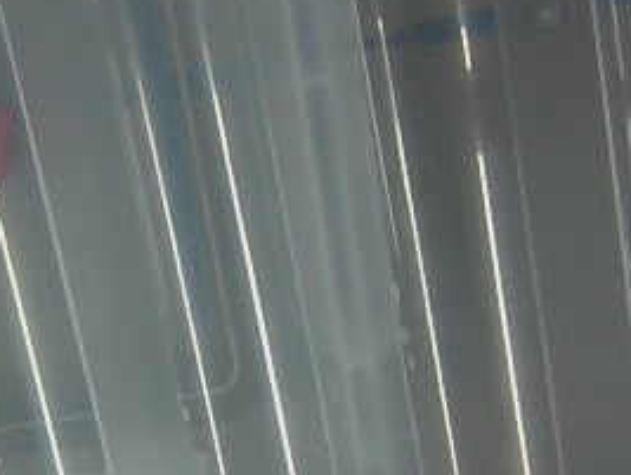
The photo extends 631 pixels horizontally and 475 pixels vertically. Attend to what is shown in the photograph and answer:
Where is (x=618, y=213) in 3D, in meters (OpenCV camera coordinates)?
(0.080, -0.006, 0.304)

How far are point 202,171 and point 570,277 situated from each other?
104 mm

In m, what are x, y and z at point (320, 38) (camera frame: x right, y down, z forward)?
(0.001, -0.052, 0.287)

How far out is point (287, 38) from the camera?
286 mm

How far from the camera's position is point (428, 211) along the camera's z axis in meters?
0.299

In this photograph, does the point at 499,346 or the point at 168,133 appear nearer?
the point at 168,133

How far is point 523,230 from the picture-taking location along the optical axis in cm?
30.2

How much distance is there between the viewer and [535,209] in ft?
0.989

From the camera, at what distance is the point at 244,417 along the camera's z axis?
0.306 m

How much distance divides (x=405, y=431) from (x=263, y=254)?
65 mm

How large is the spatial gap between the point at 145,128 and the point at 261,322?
0.203 feet

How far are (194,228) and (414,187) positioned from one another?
0.196 feet

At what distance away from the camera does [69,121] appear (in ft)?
0.932

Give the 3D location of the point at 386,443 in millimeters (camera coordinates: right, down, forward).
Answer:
(20, 58, 312)

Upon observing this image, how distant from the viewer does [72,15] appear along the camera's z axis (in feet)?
0.913

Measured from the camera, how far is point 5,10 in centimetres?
27.6

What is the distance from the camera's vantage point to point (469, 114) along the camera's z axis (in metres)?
0.294

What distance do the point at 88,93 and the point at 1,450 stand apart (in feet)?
0.341

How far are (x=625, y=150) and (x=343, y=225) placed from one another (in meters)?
0.076
